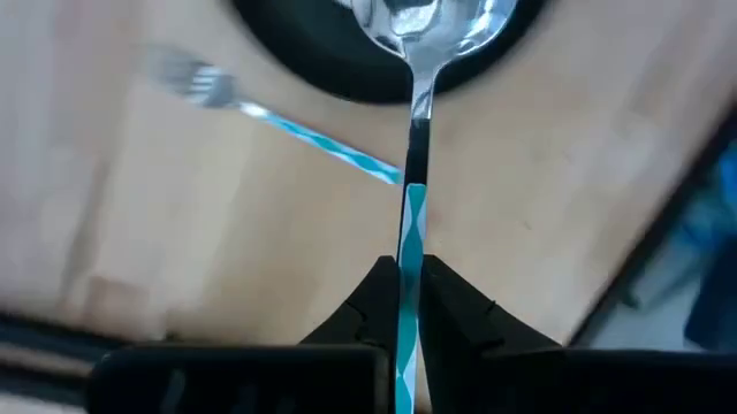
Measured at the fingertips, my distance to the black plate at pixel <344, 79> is 22 centimetres.
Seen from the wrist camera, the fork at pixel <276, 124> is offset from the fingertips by 9 centimetres left.
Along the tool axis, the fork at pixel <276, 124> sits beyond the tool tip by 20 centimetres.
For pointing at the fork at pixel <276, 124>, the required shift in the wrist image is up.
